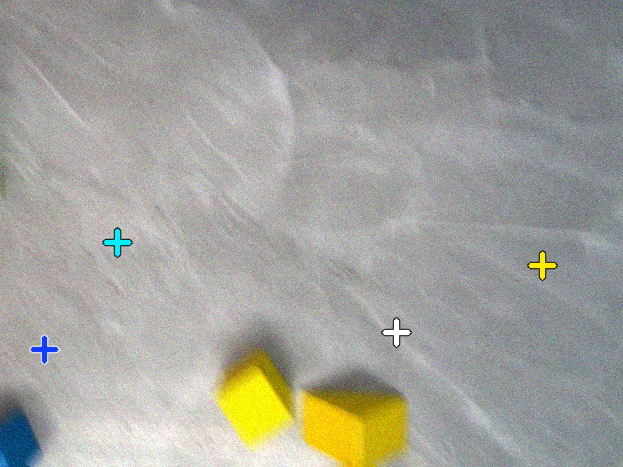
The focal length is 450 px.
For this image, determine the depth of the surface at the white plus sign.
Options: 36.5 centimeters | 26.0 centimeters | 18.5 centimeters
26.0 centimeters
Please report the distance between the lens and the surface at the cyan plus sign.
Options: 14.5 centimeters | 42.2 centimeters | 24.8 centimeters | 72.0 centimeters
24.8 centimeters
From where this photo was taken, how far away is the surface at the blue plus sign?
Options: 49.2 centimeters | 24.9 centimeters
24.9 centimeters
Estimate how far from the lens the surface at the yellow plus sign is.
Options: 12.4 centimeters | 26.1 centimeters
26.1 centimeters
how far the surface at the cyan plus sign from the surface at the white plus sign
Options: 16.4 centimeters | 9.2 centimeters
16.4 centimeters
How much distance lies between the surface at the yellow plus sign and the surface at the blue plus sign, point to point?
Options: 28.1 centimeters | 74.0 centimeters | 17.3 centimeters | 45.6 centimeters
28.1 centimeters
